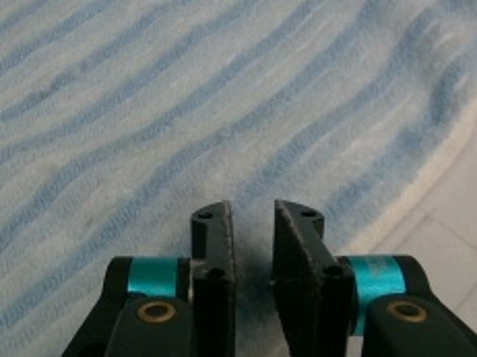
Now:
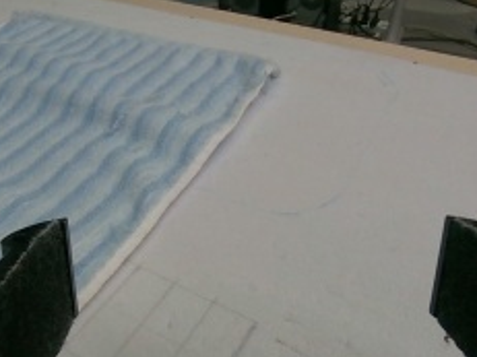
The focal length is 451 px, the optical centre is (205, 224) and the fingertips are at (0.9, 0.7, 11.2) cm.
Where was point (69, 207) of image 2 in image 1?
[323, 76]
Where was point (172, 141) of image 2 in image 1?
out of view
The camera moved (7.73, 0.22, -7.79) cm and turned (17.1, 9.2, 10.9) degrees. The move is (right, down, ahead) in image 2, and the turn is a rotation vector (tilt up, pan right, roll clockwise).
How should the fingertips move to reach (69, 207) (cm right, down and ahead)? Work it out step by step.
Same point in image 1: (323, 76)
Lens distortion: small
Corrected for the turn = (323, 76) rotated by (-17.1, -9.2, -10.9) degrees = (229, 206)
Shift in x = 229 - 69 = 160 px
Pixels from centre = 229 - 205 = 24 px
Depth = (focal length * move right - pixels from centre * move ahead) / shift = (451 * 7.73 - 24 * (-7.79)) / 160 = (3486.23 - (-186.96)) / 160 = 3673.19 / 160 = 23.0 cm
Right of the camera = (x - centre x) * depth / focal length = (69 - 205) * 23.0 / 451 = -6.9 cm
Down from the camera = (y - centre y) * depth / focal length = (207 - 224) * 23.0 / 451 = -0.9 cm
Offset = (right, down, depth) - fingertips = (-6.9, -0.9, 23.0) - (0.9, 0.7, 11.2) = (-7.8, -1.6, 11.8) cm
Would the fingertips close on that exact spot? no
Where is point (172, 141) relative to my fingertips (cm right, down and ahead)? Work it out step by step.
Same point in image 1: out of view, so can't triangulate
Depth by eye ~ 26.8 cm
Right of the camera = (x - centre x) * depth / focal length = (172 - 205) * 26.8 / 451 = -2.0 cm
Down from the camera = (y - centre y) * depth / focal length = (141 - 224) * 26.8 / 451 = -4.9 cm
Offset = (right, down, depth) - fingertips = (-2.0, -4.9, 26.8) - (0.9, 0.7, 11.2) = (-2.9, -5.6, 15.6) cm
Would the fingertips close on that exact spot? no
